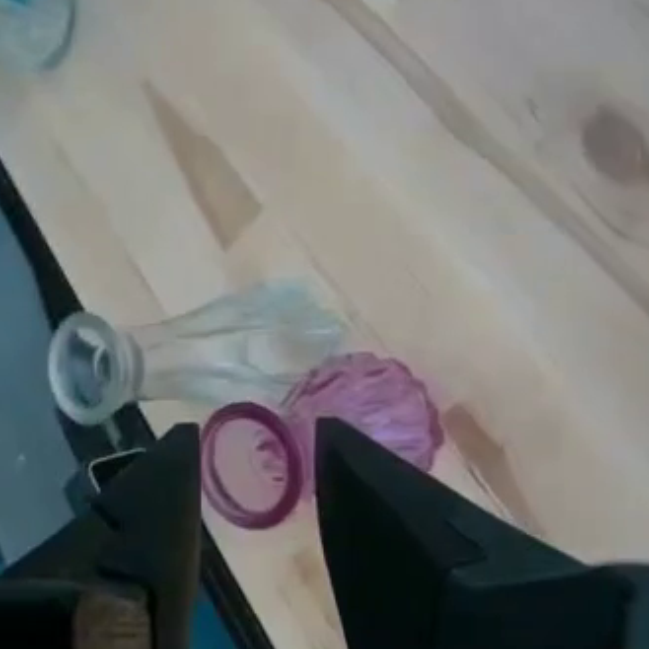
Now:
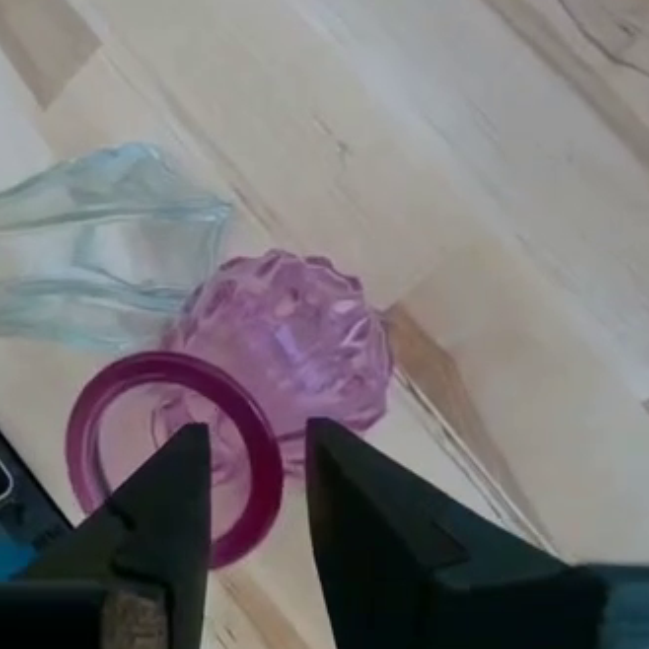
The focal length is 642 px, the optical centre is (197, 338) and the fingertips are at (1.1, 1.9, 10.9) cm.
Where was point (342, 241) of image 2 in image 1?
[420, 354]
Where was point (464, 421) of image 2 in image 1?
[510, 498]
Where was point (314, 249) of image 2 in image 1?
[396, 356]
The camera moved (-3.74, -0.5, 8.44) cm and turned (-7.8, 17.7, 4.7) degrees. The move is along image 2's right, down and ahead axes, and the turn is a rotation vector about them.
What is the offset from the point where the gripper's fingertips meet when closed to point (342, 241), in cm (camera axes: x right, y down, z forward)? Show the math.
In image 1: (420, 354)
Lens distortion: small
Corrected for the turn = (420, 354) rotated by (7.8, -17.7, -4.7) degrees = (211, 258)
Disparity in x = 211 − 342 = -131 px
Pixels from centre = 211 − 197 = 14 px
Depth = (focal length × move right − pixels from centre × move ahead) ÷ disparity = (642 × (-3.74) − 14 × 8.44) ÷ (-131) = (-2401.08 − 118.16) ÷ (-131) = -2519.24 ÷ (-131) = 19.2 cm
Right of the camera = (x − centre x) × depth ÷ focal length = (342 − 197) × 19.2 ÷ 642 = 4.3 cm
Down from the camera = (y − centre y) × depth ÷ focal length = (241 − 338) × 19.2 ÷ 642 = -2.9 cm
From the fingertips = (right, down, depth) − fingertips = (4.3, -2.9, 19.2) − (1.1, 1.9, 10.9) = (3.2, -4.8, 8.3) cm
If I closed now, would that point be between the fingertips? no
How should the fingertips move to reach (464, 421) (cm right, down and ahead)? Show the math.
In image 1: (510, 498)
Lens distortion: small
Corrected for the turn = (510, 498) rotated by (7.8, -17.7, -4.7) degrees = (294, 381)
Disparity in x = 294 − 464 = -170 px
Pixels from centre = 294 − 197 = 97 px
Depth = (focal length × move right − pixels from centre × move ahead) ÷ disparity = (642 × (-3.74) − 97 × 8.44) ÷ (-170) = (-2401.08 − 818.68) ÷ (-170) = -3219.76 ÷ (-170) = 18.9 cm
Right of the camera = (x − centre x) × depth ÷ focal length = (464 − 197) × 18.9 ÷ 642 = 7.9 cm
Down from the camera = (y − centre y) × depth ÷ focal length = (421 − 338) × 18.9 ÷ 642 = 2.4 cm
From the fingertips = (right, down, depth) − fingertips = (7.9, 2.4, 18.9) − (1.1, 1.9, 10.9) = (6.8, 0.5, 8.0) cm
If I closed now, would that point be between the fingertips? no
